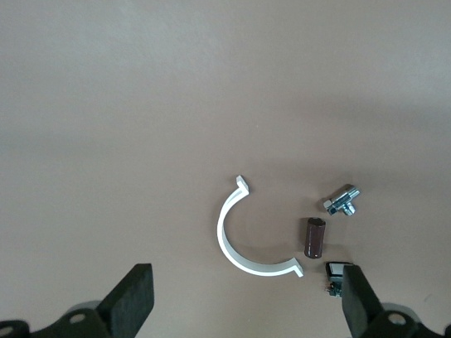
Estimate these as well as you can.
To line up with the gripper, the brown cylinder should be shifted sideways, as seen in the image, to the left.
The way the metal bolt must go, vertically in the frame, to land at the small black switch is down.
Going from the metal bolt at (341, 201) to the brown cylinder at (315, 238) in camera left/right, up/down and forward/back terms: 0.040m to the left, 0.060m down and 0.011m forward.
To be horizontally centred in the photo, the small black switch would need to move left.
